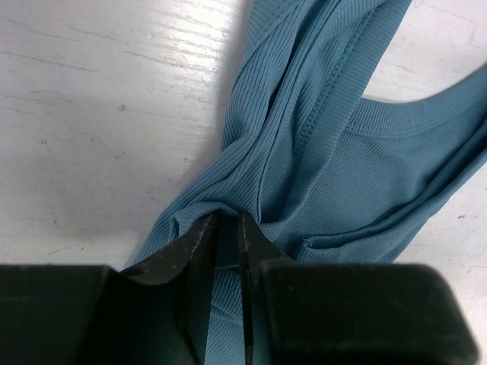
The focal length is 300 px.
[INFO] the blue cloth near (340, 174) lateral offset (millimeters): 64 to the right
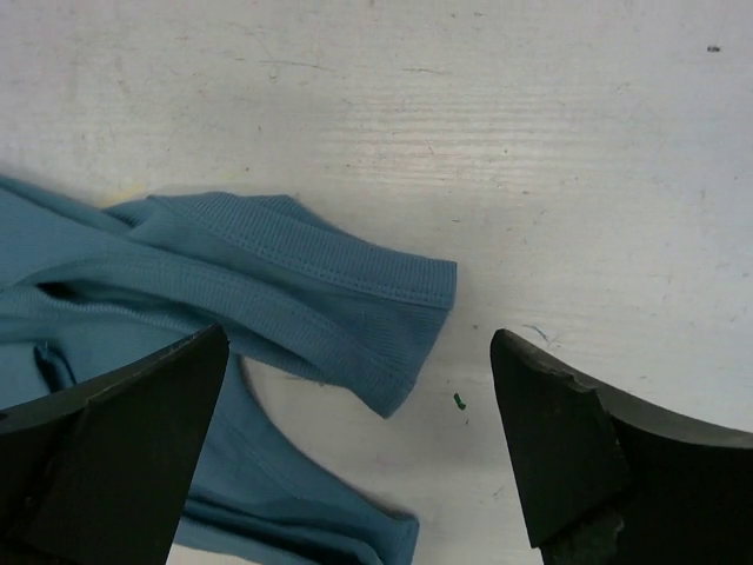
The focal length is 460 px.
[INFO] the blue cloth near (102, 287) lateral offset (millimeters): 110 to the left
